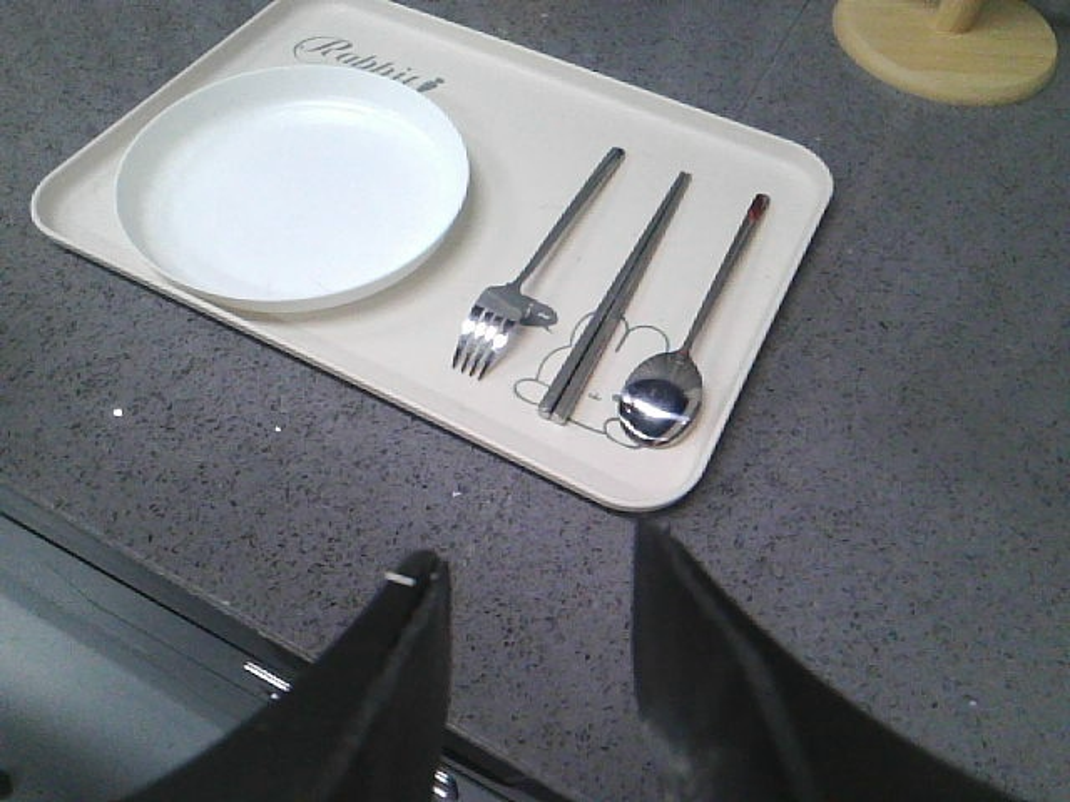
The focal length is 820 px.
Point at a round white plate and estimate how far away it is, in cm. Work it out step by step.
Position in the image: (293, 182)
Edges: (116, 189), (465, 189)
Apparent size = 465 - 116 = 349 px
Real size ≈ 18.3 cm
Distance = focal length × real size / apparent size = 820 × 18.3 / 349 = 43.0 cm
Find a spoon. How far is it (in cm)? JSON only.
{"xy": [686, 341], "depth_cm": 40.7}
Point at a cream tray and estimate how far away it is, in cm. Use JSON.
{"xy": [502, 102], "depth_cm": 51.2}
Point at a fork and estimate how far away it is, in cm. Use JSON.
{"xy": [500, 306], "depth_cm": 41.2}
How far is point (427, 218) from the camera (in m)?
0.438
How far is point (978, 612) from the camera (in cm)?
33.9
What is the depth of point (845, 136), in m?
0.510
